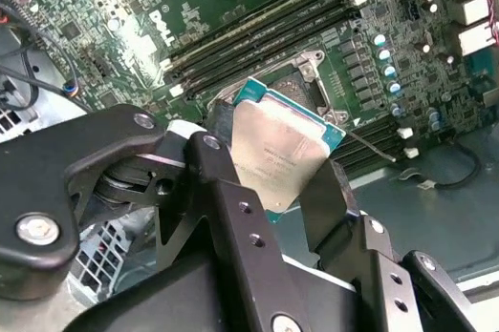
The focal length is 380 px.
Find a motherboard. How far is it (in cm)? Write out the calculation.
Position in the image: (165, 31)
Edge pixels: (69, 53), (490, 53)
Apparent span = 490 − 69 = 421 px
Physical span ≈ 32.0 cm
Distance from the camera = focal length × physical span / apparent span = 380 × 32.0 / 421 = 28.9 cm
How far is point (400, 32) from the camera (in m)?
0.283
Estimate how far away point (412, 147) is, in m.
0.317
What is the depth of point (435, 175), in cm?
30.7
